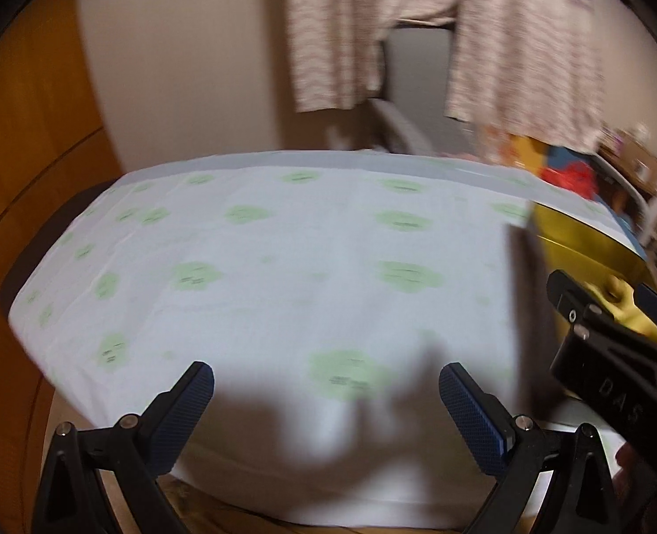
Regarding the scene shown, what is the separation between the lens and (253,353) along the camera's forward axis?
0.733 feet

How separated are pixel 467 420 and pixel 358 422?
0.124 metres

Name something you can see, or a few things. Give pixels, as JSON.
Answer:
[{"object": "tray", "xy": [570, 237]}, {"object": "wooden door", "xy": [29, 153]}]

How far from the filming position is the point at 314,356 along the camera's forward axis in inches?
8.65

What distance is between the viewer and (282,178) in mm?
451

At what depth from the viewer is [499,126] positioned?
2.030ft

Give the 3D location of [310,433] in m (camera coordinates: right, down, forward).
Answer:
(-0.014, 0.124, 0.173)

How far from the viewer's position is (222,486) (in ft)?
0.459

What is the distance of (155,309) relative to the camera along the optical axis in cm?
26.1

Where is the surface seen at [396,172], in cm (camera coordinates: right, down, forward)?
(12.2, -17.1, 45.5)

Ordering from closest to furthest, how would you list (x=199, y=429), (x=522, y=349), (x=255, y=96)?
(x=199, y=429) → (x=522, y=349) → (x=255, y=96)

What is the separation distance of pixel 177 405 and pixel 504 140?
3.005ft

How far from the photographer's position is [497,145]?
632 millimetres

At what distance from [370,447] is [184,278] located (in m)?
0.270

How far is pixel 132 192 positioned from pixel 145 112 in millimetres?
971

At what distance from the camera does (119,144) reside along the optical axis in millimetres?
1125

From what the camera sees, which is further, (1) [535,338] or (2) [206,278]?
(2) [206,278]

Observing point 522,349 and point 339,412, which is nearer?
point 339,412
